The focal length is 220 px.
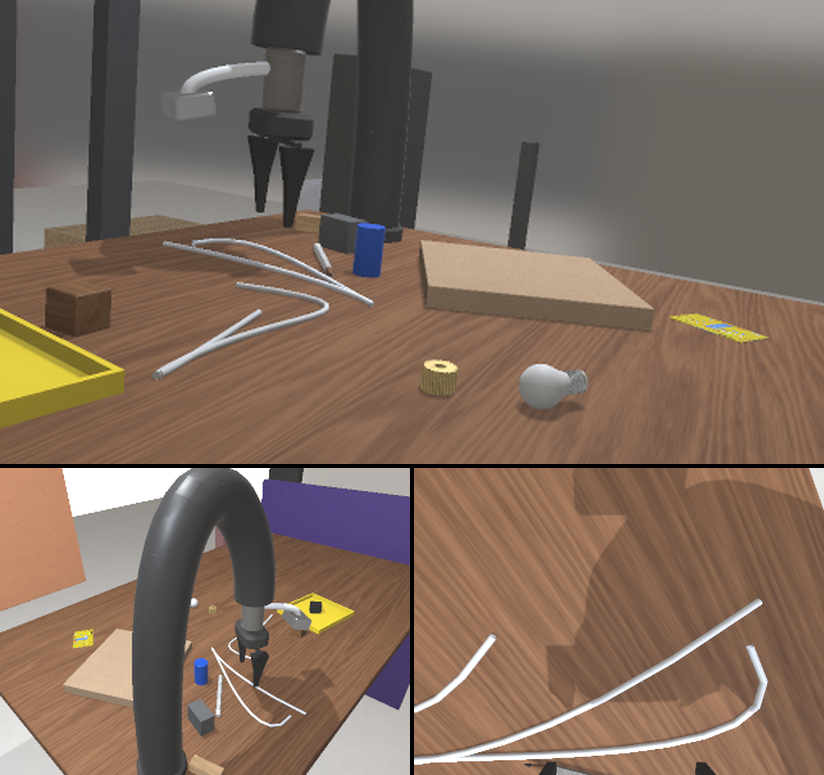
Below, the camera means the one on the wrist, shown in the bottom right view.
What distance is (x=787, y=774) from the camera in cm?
18.7

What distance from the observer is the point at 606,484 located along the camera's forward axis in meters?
0.149

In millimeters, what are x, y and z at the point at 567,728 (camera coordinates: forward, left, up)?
(169, 44, -91)

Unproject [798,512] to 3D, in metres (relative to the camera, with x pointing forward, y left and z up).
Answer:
(0.158, -0.120, 0.071)

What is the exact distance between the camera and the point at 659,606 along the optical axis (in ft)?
0.527

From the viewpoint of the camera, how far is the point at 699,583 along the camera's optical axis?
6.31 inches

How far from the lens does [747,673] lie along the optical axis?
17.2 cm

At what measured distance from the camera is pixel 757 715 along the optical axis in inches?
6.97

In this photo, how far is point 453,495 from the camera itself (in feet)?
0.474

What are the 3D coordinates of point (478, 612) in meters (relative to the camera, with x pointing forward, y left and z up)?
(0.154, 0.101, 0.005)

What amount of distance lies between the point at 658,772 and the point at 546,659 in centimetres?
14.1

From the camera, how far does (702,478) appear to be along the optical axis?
152 mm

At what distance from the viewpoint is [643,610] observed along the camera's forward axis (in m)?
0.161
